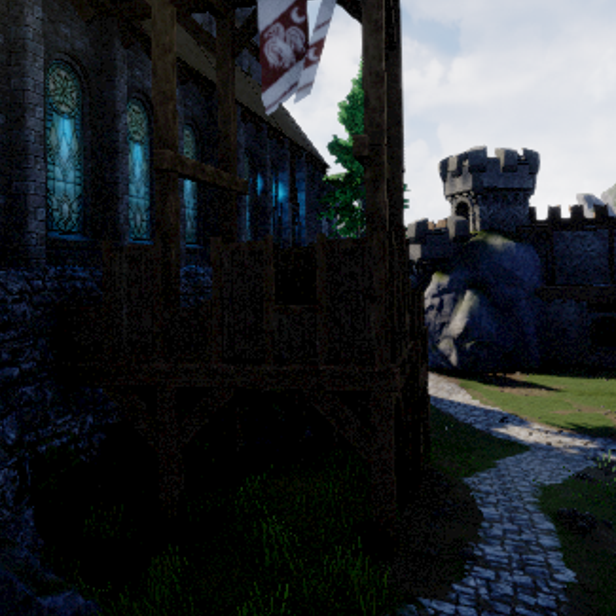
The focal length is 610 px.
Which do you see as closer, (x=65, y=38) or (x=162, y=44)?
(x=162, y=44)

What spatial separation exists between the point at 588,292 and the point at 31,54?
43.6m

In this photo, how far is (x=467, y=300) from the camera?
152ft

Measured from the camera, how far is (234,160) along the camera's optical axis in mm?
13540

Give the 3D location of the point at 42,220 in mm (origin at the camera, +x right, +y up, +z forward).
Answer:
(-5086, 1719, 11697)

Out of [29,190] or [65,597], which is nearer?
[65,597]

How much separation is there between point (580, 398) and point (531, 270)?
14.8 meters

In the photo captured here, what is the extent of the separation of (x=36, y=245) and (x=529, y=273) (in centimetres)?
4204

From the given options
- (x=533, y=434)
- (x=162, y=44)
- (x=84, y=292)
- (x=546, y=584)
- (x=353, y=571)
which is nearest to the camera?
(x=353, y=571)

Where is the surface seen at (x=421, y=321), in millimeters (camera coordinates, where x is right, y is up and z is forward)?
(3094, -298, 16449)

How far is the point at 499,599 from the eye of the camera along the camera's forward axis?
9073 mm

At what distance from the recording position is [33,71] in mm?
11309

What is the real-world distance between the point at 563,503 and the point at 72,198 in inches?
552

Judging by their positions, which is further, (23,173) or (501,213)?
(501,213)

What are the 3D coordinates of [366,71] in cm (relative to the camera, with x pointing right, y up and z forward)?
(97, 393, 968)

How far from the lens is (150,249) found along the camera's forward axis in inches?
429

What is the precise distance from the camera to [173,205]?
35.5 feet

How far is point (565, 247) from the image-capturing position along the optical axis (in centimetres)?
5222

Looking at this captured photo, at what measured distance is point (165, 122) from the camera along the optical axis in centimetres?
1064

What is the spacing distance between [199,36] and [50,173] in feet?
14.9

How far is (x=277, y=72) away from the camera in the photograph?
1284 cm

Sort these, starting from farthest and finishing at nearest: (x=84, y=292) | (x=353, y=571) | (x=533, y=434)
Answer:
1. (x=533, y=434)
2. (x=84, y=292)
3. (x=353, y=571)

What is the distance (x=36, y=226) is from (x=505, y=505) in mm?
11863
